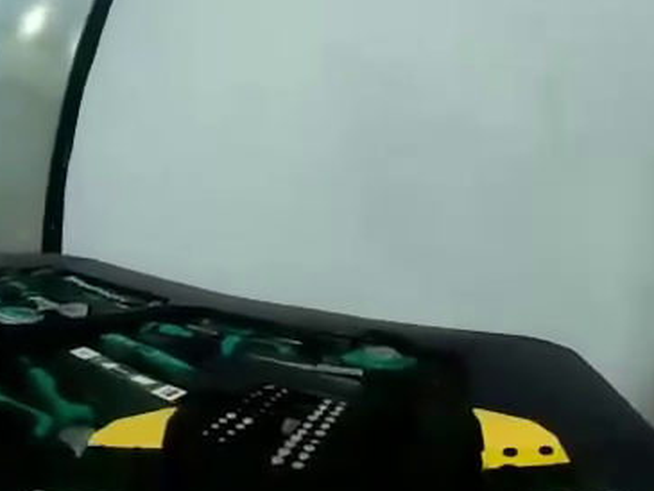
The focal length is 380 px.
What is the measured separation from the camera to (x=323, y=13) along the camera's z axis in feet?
2.06

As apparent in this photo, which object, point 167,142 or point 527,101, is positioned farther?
point 167,142

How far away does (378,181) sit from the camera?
598mm

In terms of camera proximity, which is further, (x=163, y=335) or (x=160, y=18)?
(x=160, y=18)

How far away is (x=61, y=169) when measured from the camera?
2.937 ft

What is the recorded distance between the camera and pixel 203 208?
720 millimetres

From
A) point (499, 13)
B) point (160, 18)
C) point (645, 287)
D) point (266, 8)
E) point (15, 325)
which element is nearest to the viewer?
point (15, 325)

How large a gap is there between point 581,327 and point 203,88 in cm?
83.6

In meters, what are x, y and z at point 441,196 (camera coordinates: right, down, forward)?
(0.177, -0.076, 0.564)

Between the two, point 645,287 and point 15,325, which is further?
point 645,287

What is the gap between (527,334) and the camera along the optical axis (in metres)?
0.52

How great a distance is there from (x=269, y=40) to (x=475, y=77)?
1.318ft

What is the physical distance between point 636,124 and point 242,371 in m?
0.65

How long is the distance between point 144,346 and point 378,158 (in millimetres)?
460

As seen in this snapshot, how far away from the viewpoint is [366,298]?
60.7 centimetres

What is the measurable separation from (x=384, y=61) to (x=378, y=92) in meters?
0.06

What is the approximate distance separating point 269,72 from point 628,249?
70.3cm

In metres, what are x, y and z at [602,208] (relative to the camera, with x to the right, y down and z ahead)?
(0.423, -0.056, 0.468)

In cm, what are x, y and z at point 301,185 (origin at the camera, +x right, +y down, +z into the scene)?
(-4.3, -10.3, 64.5)

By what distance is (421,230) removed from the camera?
0.57 metres

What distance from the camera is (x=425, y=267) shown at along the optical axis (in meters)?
0.57

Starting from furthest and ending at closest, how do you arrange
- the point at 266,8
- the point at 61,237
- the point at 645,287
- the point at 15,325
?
the point at 61,237, the point at 266,8, the point at 645,287, the point at 15,325

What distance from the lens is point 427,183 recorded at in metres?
0.57
